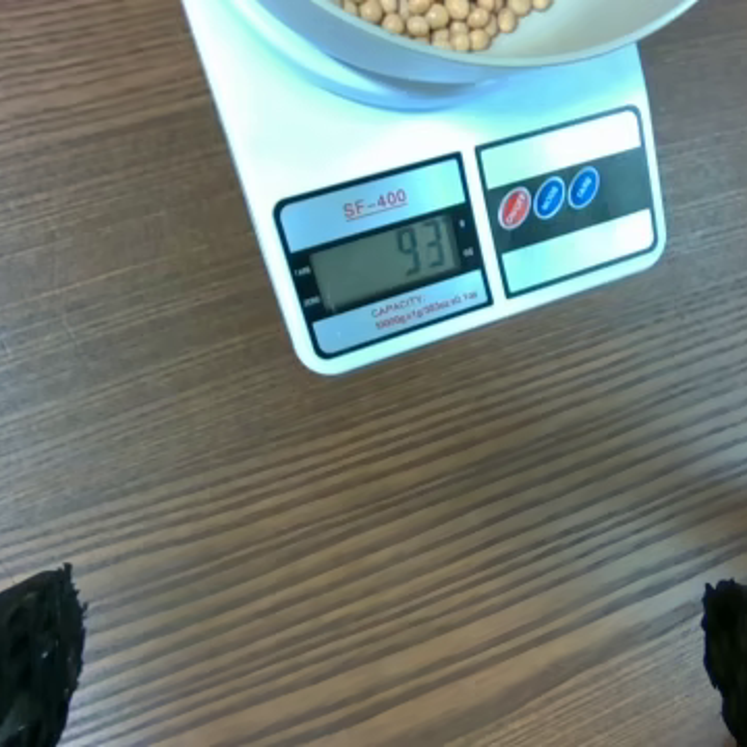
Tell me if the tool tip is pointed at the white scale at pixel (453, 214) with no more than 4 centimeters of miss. Yes.
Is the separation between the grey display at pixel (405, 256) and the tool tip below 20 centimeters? Yes.
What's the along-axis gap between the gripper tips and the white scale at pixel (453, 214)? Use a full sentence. For the fingertips to be even with the white scale at pixel (453, 214), the arm must advance 16.6 centimeters.
